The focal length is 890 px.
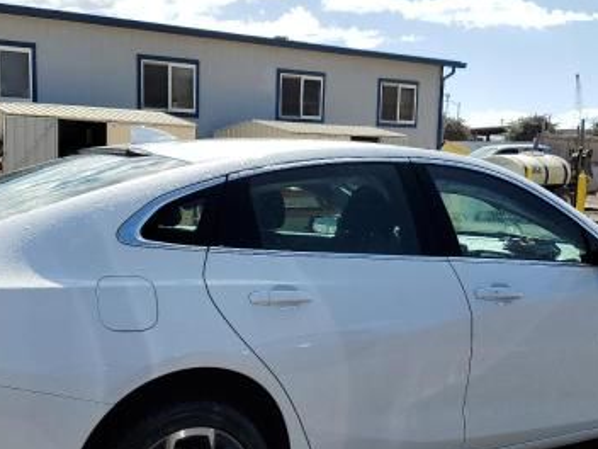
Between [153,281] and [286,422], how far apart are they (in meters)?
0.68

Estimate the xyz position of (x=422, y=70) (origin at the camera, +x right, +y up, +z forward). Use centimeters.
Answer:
(321, 401, 2390)

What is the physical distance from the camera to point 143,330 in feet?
8.67

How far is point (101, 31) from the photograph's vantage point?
58.9 feet

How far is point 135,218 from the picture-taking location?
9.30 ft

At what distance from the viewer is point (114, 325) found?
103 inches

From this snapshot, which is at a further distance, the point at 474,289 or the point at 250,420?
the point at 474,289

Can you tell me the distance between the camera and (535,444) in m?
3.80

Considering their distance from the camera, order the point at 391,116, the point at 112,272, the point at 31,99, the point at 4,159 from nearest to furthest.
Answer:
the point at 112,272 → the point at 4,159 → the point at 31,99 → the point at 391,116

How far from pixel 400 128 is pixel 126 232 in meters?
21.0

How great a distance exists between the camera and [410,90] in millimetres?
23670

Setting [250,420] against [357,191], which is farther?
[357,191]

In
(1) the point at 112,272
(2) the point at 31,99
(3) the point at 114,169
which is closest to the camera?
(1) the point at 112,272

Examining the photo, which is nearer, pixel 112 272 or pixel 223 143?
pixel 112 272

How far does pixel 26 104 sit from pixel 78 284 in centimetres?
1384

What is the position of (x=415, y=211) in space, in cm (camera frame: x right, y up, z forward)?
(46, 5, 354)

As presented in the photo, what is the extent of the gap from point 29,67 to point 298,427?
50.8ft

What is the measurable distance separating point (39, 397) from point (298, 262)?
3.38 feet

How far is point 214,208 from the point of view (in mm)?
3032

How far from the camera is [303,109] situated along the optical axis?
70.6 feet

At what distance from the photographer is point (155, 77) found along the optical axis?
61.9 feet

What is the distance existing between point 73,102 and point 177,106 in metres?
2.42

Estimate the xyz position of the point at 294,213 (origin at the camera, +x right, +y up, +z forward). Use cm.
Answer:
(-2, 4, 329)
